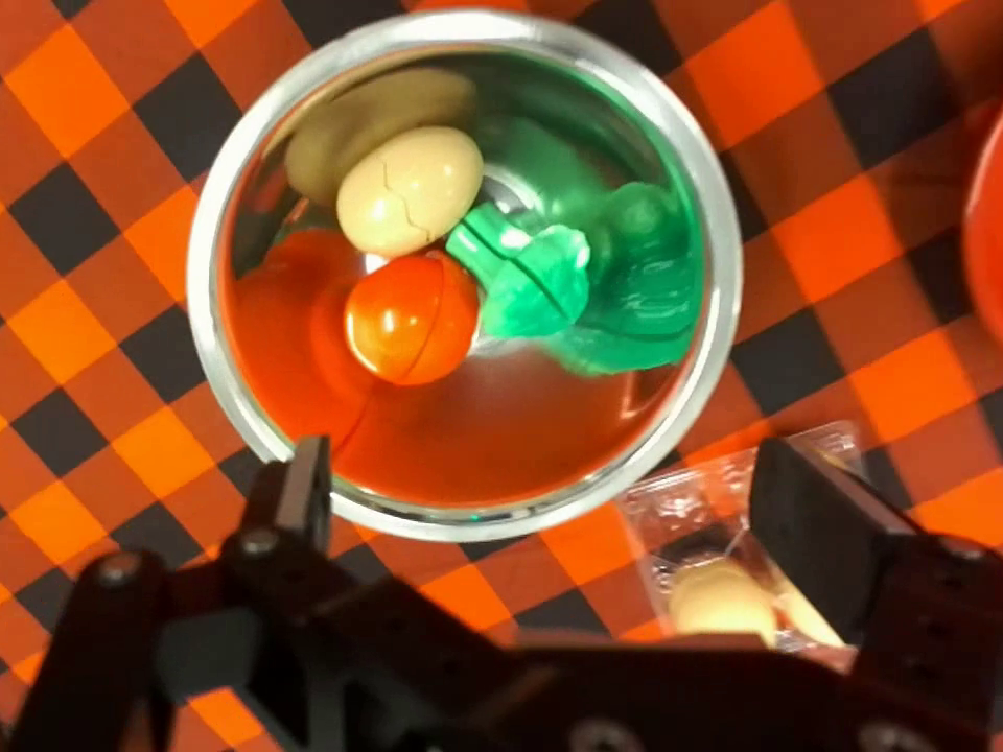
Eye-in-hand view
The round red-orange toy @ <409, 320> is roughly 5.9 centimeters across.
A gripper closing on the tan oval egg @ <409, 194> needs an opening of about 4.4 centimeters.
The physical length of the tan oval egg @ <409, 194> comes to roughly 6.4 centimeters.
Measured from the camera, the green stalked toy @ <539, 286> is 30.9 centimeters away.
